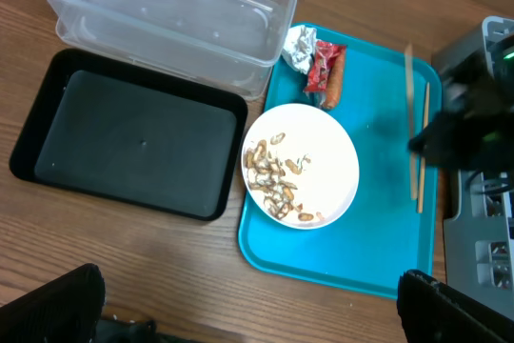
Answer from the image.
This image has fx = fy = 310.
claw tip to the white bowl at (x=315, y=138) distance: 15.8 inches
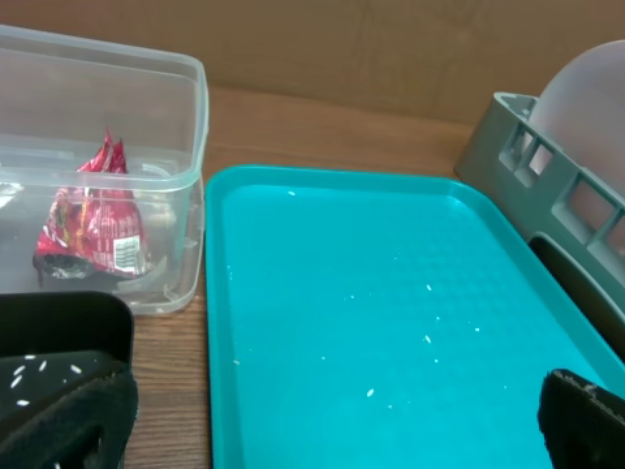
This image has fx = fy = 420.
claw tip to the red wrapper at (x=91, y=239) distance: 7.9 inches
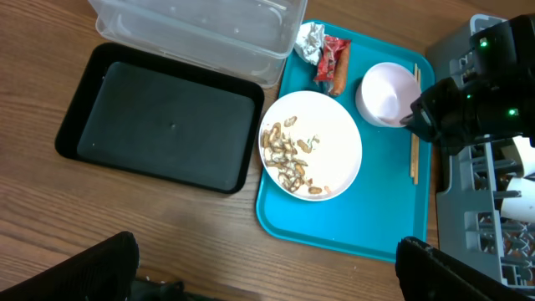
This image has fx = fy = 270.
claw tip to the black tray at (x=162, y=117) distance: 15.6 inches
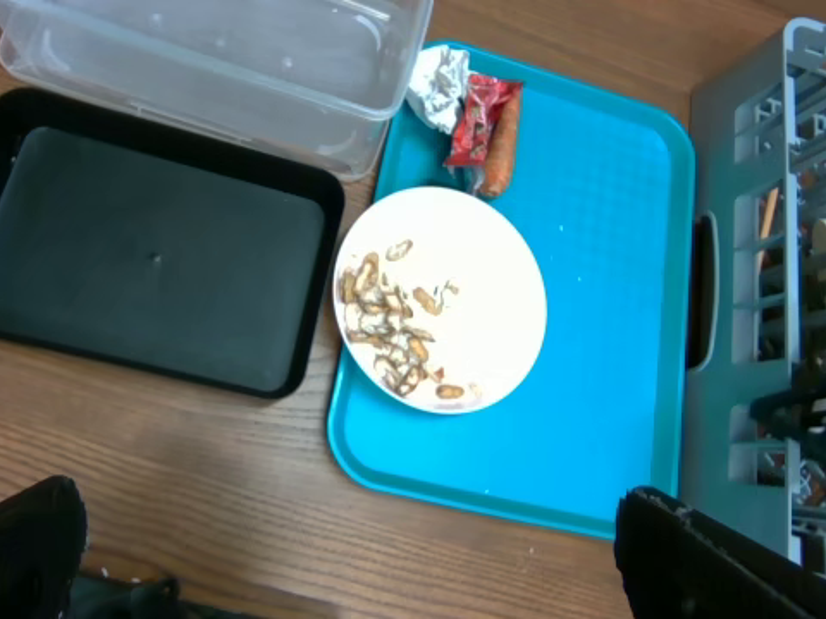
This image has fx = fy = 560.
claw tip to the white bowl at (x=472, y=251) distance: 15.9 inches
